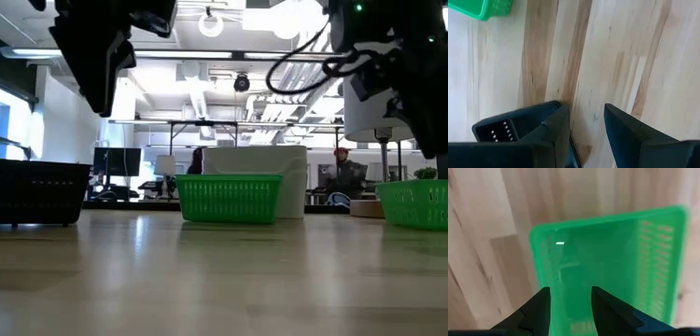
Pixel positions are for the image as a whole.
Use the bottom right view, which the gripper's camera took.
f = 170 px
Operator: How far in front of the end effector tip, along its axis, is the green basket @ x=611, y=274 (cm)? Just the number.
Robot: 9.2
Operator: Is the green basket @ x=611, y=274 leftwards compared to the claw? Return a boolean.
Robot: false
